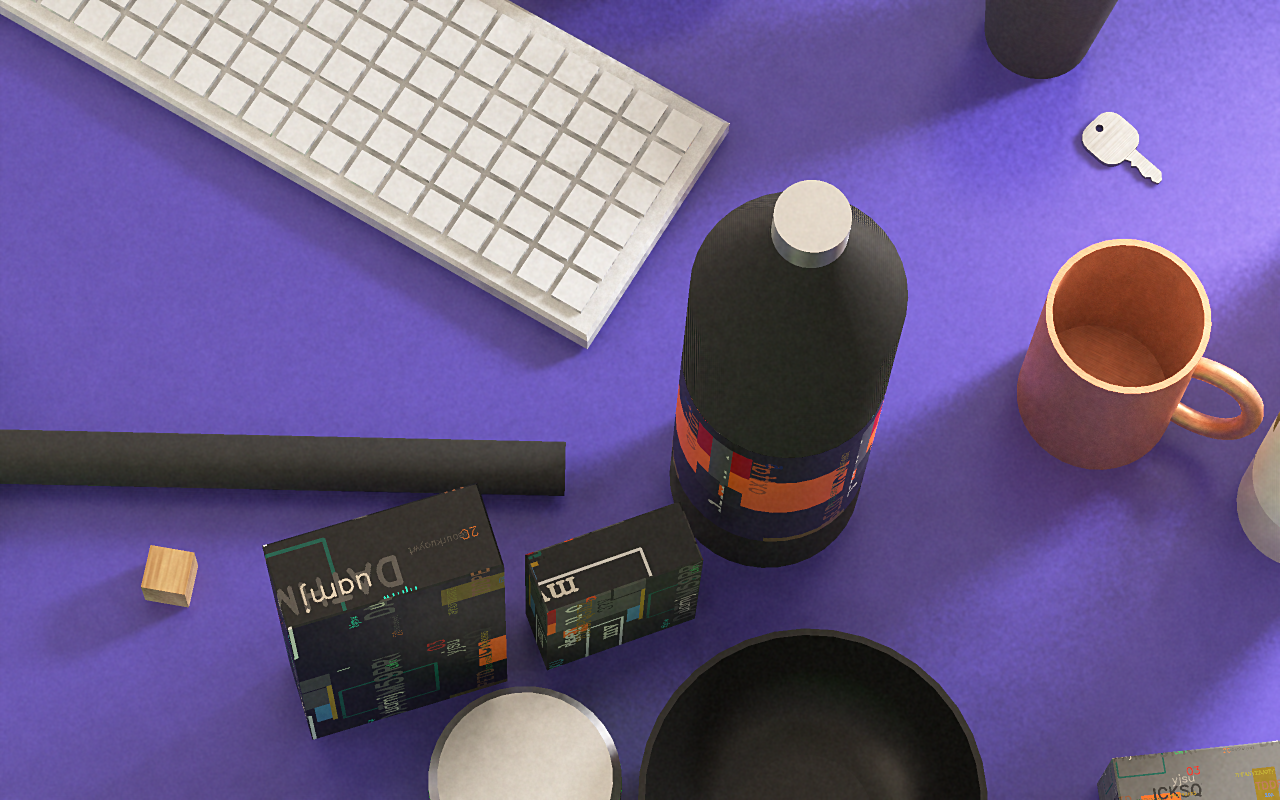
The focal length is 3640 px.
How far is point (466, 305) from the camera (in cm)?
170.5
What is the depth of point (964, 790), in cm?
159.4
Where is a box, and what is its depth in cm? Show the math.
Position in the image: (392, 609)
Edge pixels: (285, 643), (504, 578)
Size in pixels = √((504 - 285)² + (643 - 578)²) = 228 px
Physical size ≈ 9.3 cm
Depth = focal length × physical size / size in pixels = 3640 × 9.3 / 228 = 148.5 cm
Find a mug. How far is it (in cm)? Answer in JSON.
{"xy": [1124, 342], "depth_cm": 170.3}
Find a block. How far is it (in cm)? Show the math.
Position in the image: (169, 576)
Edge pixels: (164, 602), (174, 549)
Size in pixels = √((174 - 164)² + (602 - 549)²) = 54 px
Physical size ≈ 2.4 cm
Depth = focal length × physical size / size in pixels = 3640 × 2.4 / 54 = 161.8 cm
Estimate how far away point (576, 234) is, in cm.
170.0
